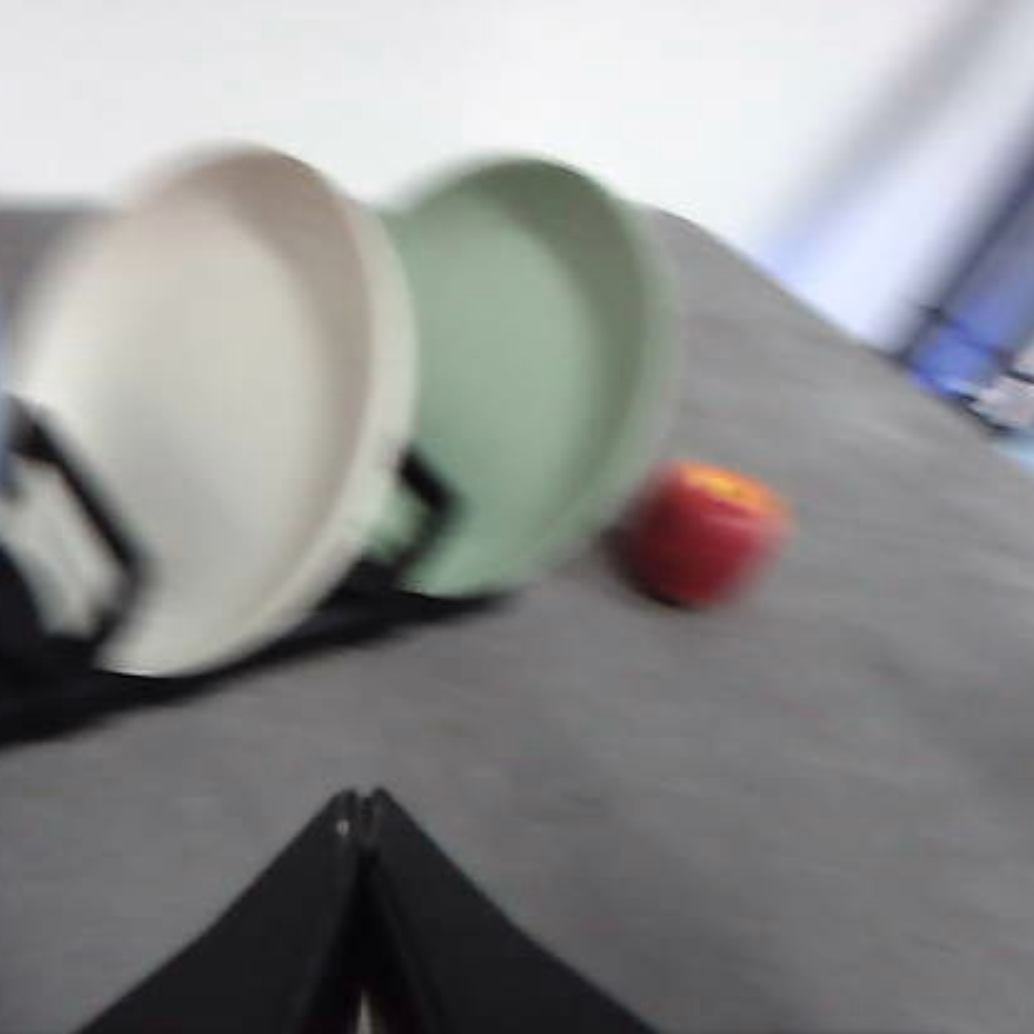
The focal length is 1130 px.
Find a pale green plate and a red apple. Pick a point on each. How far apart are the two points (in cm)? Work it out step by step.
Pale green plate: pixel (536, 280), depth: about 51.2 cm
Red apple: pixel (708, 524), depth: about 55.6 cm
Offset across the image: about 14.1 cm
Depth offset = 55.6 - 51.2 = 4.4 cm
Total distance = sqrt(offset across the image^2 + depth offset^2) = sqrt(14.1^2 + 4.4^2) = 14.8 cm
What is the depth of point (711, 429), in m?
0.783
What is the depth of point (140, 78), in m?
0.702
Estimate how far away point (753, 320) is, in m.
0.965
